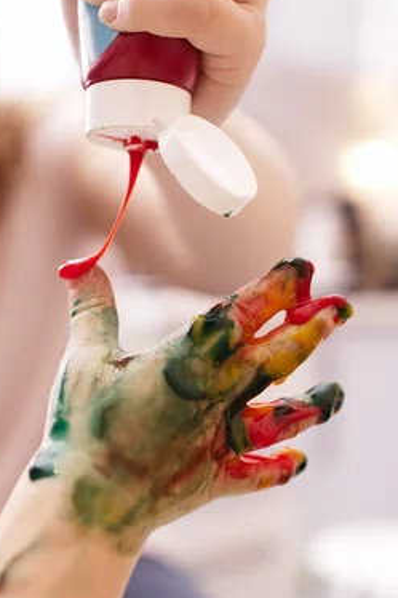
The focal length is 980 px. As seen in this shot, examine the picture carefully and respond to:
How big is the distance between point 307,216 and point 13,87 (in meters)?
1.01

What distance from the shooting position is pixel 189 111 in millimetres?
402

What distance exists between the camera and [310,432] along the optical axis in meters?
2.09

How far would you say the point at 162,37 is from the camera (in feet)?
1.27

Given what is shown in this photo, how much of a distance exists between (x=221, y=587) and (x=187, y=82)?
1537 mm

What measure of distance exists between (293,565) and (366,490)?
0.41m

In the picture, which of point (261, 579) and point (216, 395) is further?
point (261, 579)

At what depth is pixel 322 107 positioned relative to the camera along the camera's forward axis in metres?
2.32

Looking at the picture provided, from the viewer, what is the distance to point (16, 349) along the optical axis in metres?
0.86

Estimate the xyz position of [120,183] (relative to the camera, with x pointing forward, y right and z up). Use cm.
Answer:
(84, -7, 10)

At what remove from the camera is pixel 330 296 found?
1.27 feet

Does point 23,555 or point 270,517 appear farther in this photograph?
point 270,517

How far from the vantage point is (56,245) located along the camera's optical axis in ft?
2.92

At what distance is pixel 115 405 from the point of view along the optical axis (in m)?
0.37

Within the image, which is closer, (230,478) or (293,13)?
(230,478)

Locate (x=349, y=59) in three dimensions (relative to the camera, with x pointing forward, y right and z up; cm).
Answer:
(227, 35, 55)

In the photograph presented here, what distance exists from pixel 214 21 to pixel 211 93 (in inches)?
1.8

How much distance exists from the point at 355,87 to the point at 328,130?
122mm

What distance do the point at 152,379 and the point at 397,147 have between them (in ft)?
7.19

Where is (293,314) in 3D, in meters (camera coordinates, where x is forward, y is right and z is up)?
(0.38, 0.04, -0.01)

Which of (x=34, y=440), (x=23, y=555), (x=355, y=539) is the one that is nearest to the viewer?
(x=23, y=555)

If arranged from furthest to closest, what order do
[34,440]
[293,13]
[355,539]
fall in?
1. [293,13]
2. [355,539]
3. [34,440]

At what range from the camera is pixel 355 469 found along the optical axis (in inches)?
87.7
